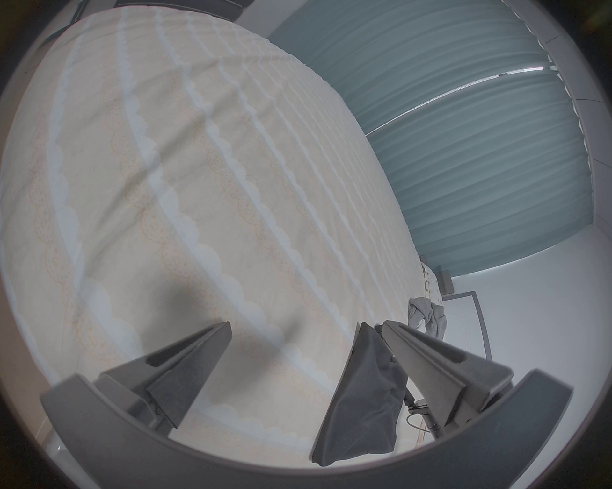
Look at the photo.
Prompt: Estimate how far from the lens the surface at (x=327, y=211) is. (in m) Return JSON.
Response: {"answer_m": 0.260}

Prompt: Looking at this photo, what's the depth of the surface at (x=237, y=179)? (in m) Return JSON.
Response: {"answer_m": 0.151}

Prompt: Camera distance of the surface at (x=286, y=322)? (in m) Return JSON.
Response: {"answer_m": 0.148}

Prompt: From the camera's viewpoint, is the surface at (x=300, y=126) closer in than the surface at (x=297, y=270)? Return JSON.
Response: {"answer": false}

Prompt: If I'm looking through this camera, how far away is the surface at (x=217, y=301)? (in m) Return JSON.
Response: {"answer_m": 0.109}

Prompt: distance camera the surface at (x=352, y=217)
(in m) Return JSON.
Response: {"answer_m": 0.327}

